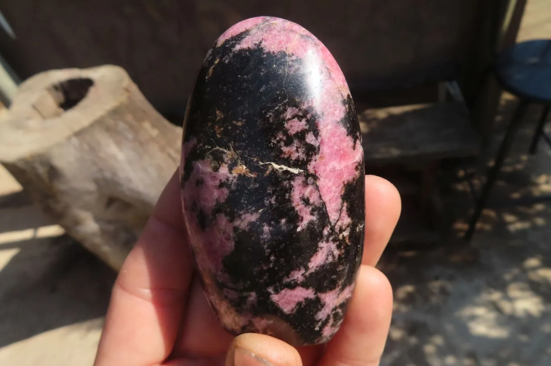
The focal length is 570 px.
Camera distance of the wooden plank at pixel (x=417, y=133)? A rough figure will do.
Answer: 1.7 meters
